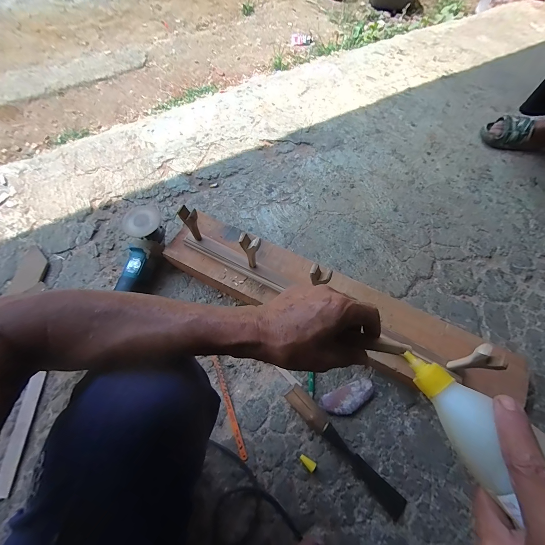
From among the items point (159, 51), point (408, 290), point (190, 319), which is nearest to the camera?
point (190, 319)

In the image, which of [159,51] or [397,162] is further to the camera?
[159,51]

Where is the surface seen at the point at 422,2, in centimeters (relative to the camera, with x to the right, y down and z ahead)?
(96.1, -172.8, 164.1)

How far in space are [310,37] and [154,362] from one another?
5.647 ft

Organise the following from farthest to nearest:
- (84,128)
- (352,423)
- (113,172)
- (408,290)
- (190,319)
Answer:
(84,128) > (113,172) > (408,290) > (352,423) > (190,319)

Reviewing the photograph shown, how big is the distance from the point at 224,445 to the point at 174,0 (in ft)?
8.072

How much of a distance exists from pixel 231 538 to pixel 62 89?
5.443ft

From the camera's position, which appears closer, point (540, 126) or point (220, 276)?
point (220, 276)

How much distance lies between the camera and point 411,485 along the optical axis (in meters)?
0.490

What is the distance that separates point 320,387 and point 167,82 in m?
1.417

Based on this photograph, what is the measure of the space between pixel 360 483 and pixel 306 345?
454 mm

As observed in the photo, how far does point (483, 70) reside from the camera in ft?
3.496

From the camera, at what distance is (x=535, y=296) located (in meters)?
0.652

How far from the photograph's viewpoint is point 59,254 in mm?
693

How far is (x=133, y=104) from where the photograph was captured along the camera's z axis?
1.108m

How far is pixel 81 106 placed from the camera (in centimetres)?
110.9

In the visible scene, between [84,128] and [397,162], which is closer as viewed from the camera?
[397,162]

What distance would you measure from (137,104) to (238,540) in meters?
1.470

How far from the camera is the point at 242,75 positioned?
123.2cm

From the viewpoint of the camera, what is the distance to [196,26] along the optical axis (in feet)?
4.968

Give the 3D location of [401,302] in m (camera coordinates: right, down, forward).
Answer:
(0.289, 0.067, 0.577)

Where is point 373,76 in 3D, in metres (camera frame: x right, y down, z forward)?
(0.407, -0.789, 1.035)

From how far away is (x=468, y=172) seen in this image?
0.828 meters
